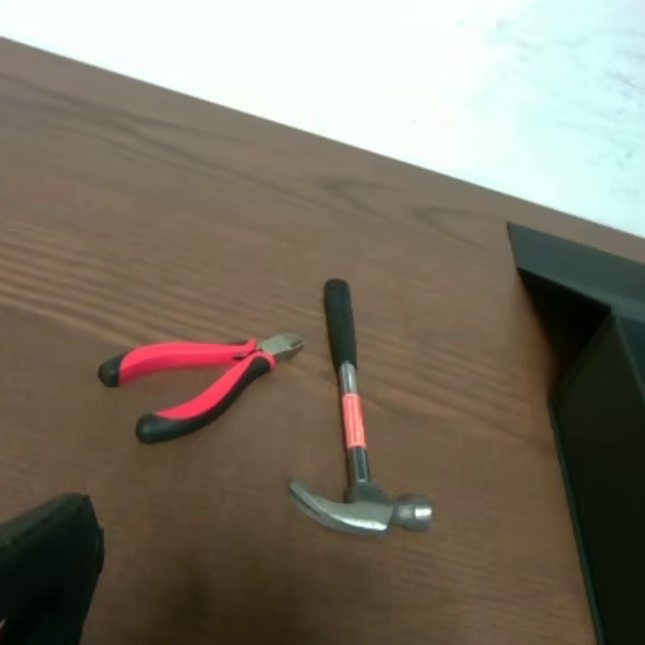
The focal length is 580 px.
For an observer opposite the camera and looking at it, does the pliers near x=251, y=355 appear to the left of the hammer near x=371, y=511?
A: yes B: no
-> B
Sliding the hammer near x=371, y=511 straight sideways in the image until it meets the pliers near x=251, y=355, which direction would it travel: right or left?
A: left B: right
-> A
